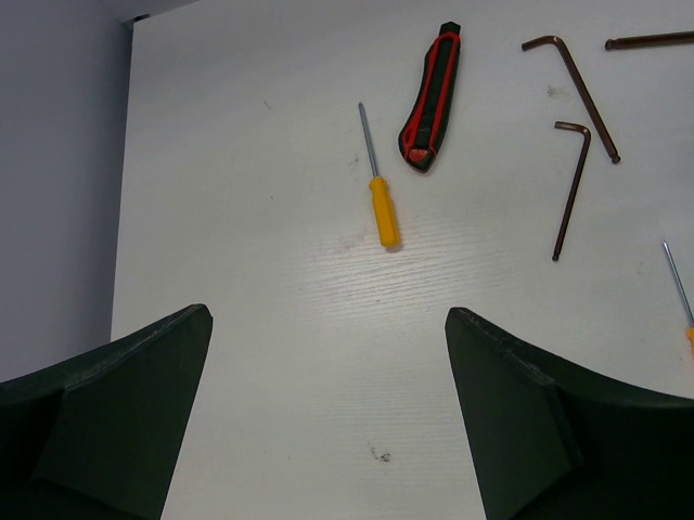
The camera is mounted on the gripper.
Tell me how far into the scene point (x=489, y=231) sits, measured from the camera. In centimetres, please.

The depth at point (x=489, y=231) is 37cm.

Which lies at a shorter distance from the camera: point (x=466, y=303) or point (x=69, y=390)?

Of point (x=69, y=390) and point (x=466, y=303), the one nearer the lens is point (x=69, y=390).

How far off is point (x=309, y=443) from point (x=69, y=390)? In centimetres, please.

The estimated distance from point (x=309, y=443) to point (x=69, y=390) is 32cm.

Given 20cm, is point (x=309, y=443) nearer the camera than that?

no

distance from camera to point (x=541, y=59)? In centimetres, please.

The distance between the camera and point (x=541, y=59) comes out to 40cm.

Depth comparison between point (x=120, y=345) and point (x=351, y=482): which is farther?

Of point (x=120, y=345) and point (x=351, y=482), the one with the larger depth is point (x=351, y=482).

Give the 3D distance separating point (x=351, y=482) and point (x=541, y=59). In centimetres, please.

A string stretched from point (x=351, y=482) to point (x=541, y=59) would measure 42cm.

